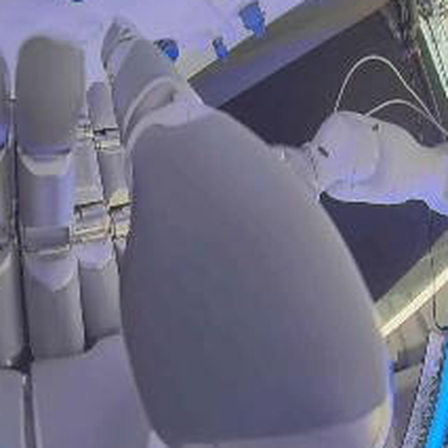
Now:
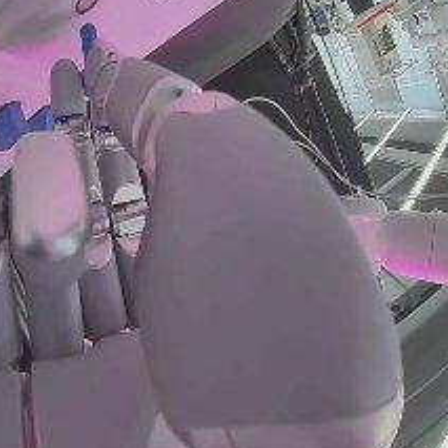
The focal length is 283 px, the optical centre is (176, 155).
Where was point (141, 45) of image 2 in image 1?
out of view
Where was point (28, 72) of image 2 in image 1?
out of view
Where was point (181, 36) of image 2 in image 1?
out of view
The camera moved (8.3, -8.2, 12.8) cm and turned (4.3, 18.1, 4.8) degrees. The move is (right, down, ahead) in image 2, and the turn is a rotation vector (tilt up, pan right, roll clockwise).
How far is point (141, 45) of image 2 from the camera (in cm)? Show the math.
Same point in image 1: out of view, so can't triangulate
Depth ≈ 22.1 cm
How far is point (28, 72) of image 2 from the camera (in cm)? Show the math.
Same point in image 1: out of view, so can't triangulate
Depth ≈ 14.3 cm
